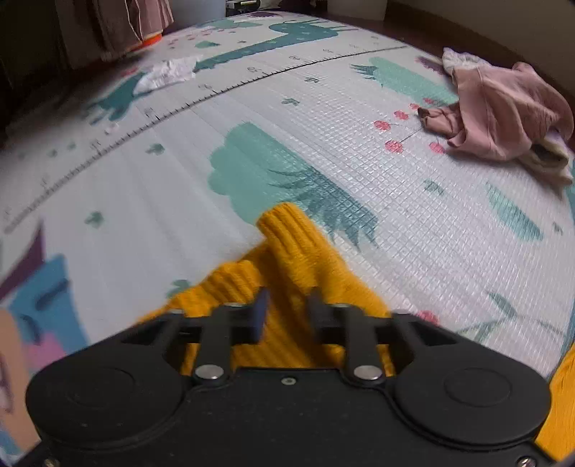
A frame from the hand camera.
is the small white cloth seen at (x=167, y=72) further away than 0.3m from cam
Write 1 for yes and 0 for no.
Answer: 1
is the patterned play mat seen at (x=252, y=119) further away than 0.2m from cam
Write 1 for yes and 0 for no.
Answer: 1
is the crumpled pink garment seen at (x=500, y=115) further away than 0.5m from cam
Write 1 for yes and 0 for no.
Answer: 0
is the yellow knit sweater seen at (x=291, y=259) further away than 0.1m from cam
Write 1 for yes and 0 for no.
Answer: 1
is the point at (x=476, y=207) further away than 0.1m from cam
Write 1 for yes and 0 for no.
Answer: 1
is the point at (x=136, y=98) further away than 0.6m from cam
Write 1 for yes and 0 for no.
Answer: 0
